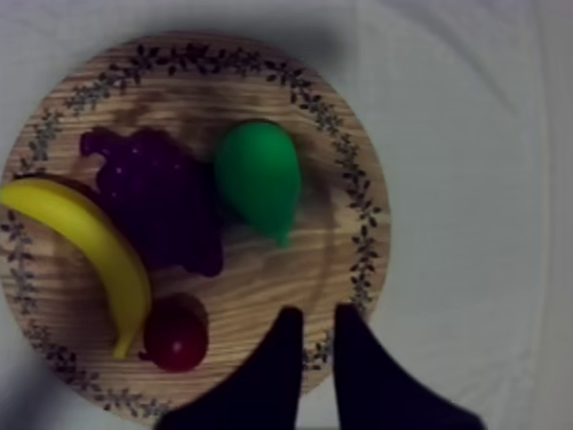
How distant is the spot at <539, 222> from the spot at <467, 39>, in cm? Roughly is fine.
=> about 20 cm
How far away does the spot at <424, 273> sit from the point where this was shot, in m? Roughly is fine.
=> about 0.38 m
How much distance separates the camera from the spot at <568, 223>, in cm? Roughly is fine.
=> about 39 cm
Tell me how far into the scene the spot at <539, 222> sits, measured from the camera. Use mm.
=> about 410 mm
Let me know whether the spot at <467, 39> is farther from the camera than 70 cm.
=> no
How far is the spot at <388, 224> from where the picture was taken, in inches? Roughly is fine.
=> about 14 in
